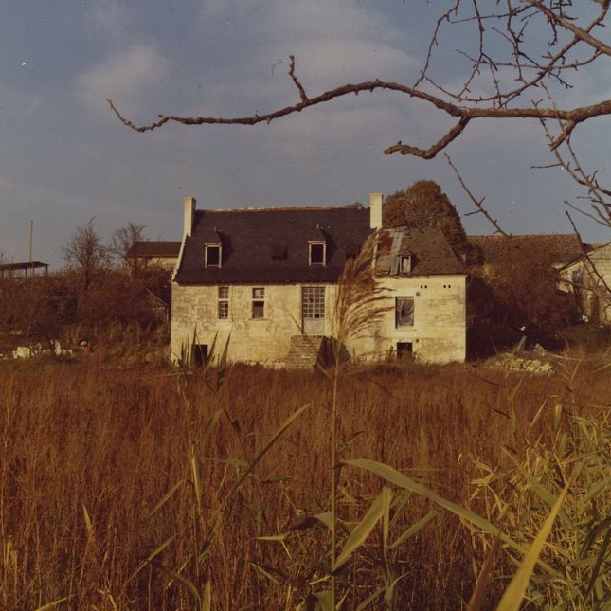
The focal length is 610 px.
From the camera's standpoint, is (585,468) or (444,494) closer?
(585,468)

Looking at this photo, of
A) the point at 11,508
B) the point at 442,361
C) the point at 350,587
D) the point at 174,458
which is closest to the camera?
the point at 350,587

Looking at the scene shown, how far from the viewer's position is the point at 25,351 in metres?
22.9

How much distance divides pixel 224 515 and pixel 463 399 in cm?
554

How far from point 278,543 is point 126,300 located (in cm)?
3291

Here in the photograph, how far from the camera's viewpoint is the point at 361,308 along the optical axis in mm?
1210

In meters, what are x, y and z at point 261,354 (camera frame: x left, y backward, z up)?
(2.02, -28.45, -2.28)

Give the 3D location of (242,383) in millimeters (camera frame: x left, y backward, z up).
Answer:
(943, -9269, -1172)

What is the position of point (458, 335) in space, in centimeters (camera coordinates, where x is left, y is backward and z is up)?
(-656, -2632, -130)

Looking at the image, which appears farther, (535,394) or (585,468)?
(535,394)

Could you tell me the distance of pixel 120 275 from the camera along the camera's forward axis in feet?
120

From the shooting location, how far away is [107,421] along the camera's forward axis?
510 centimetres

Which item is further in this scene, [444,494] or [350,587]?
[444,494]

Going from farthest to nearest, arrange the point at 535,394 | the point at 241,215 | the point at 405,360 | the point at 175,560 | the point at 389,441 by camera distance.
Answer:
the point at 241,215
the point at 405,360
the point at 535,394
the point at 389,441
the point at 175,560

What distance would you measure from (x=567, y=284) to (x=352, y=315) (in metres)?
1.23

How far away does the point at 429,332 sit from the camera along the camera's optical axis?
26.6 meters

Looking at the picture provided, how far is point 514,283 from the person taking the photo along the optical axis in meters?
32.3

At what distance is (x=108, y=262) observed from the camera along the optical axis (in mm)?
39087

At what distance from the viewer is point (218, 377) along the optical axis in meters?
2.14

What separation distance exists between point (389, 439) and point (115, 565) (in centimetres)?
283

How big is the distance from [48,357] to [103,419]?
13844 mm

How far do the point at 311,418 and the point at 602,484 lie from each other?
3391 millimetres

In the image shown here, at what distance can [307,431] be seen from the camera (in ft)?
15.4
